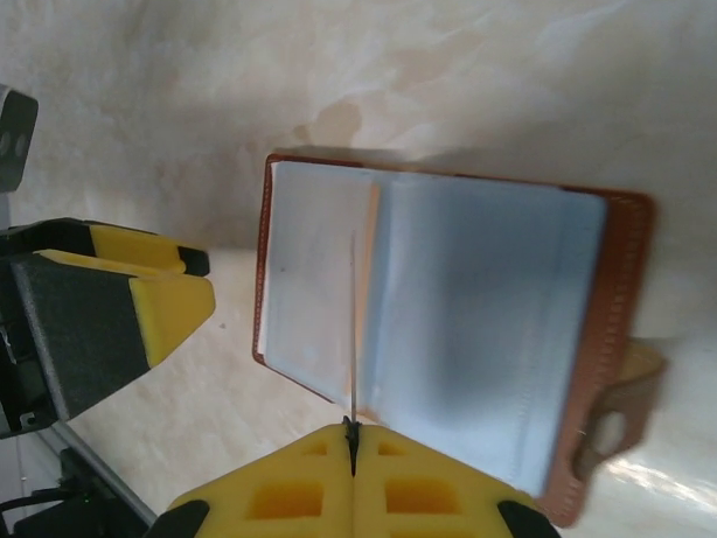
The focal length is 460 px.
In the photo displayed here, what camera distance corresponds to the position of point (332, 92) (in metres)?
0.191

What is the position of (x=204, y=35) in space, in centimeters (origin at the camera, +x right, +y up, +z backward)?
(-8.2, 12.5, -24.4)

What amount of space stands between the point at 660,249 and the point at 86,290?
176 mm

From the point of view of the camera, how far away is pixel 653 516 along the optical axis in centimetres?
12.9

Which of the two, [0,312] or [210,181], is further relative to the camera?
[210,181]

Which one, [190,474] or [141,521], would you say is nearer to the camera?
[190,474]

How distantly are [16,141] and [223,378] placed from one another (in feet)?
0.508

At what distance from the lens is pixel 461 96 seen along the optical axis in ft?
0.506

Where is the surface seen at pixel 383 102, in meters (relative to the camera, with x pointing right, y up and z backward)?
(0.009, 0.063, -0.175)

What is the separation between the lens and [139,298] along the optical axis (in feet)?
0.530

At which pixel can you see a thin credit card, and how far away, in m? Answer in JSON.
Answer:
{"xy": [353, 330], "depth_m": 0.183}

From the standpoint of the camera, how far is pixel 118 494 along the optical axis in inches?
15.35

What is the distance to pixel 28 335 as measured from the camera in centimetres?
15.4

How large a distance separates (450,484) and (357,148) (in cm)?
14.3

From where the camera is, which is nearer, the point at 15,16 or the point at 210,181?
the point at 210,181

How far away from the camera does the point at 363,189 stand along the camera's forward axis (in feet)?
0.573

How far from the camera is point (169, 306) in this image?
17.2cm
